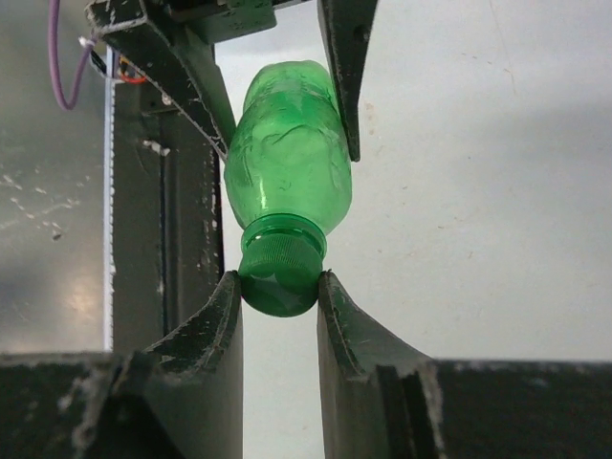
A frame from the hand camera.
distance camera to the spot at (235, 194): 6.8 in.
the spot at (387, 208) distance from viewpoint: 16.3 in.
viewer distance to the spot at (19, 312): 17.3 in.
